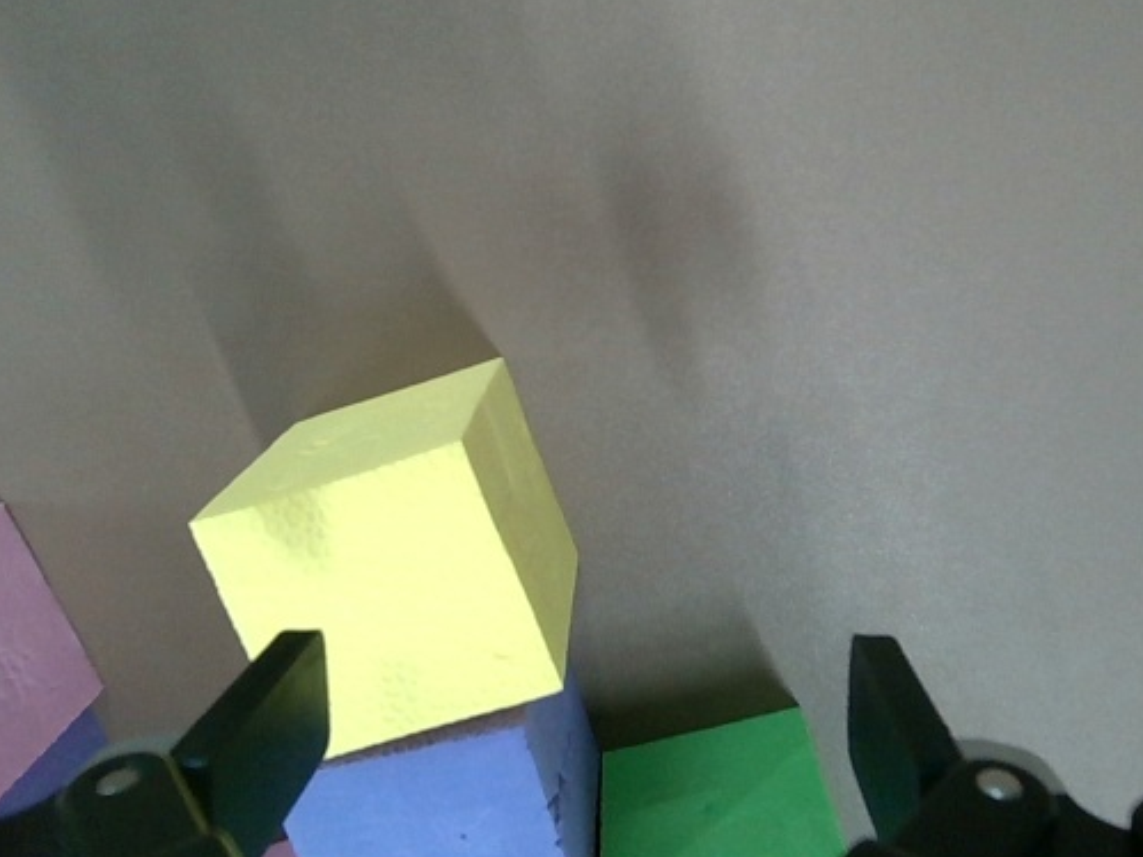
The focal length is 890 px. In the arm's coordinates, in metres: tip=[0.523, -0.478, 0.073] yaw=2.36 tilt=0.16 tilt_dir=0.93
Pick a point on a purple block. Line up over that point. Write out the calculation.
Purple block: at (482, 803)
Going straight down, the gripper lands at: (598, 508)
Gap right in the picture ≈ -0.025 m
Gap up in the picture ≈ -0.042 m
Picture right, in the arm's axes = (cos(yaw), sin(yaw)) = (cos(2.36), sin(2.36)) = (-0.710, 0.704)
Picture up, in the arm's axes = (-sin(yaw), cos(yaw)) = (-0.704, -0.710)
Move = gap right × picture right + gap up × picture up = -0.025 × (-0.710, 0.704) + (-0.042) × (-0.704, -0.710) = (0.047, 0.012) m
Goal = tip + move = (0.523, -0.478) + (0.047, 0.012) = (0.570, -0.466) m
Distance to move = √(0.047² + 0.012²) = 0.049 m
Lined up to begin with (within 0.02 m)? 0.049 ≥ 0.02, so no
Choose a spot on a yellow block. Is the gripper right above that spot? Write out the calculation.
Yellow block: at (395, 528)
Going straight down, the gripper lands at: (598, 508)
Gap right in the picture ≈ -0.037 m
Gap up in the picture ≈ 0.025 m, ignoring height (the point only appears below the landing spot because of the viewpoint)
Picture right, in the arm's axes = (cos(yaw), sin(yaw)) = (cos(2.36), sin(2.36)) = (-0.710, 0.704)
Picture up, in the arm's axes = (-sin(yaw), cos(yaw)) = (-0.704, -0.710)
Move = gap right × picture right + gap up × picture up = -0.037 × (-0.710, 0.704) + 0.025 × (-0.704, -0.710) = (0.009, -0.044) m
Goal = tip + move = (0.523, -0.478) + (0.009, -0.044) = (0.532, -0.522) m
Distance to move = √(0.009² + (-0.044)²) = 0.045 m
Lined up (within 0.02 m)? 0.045 ≥ 0.02, so no
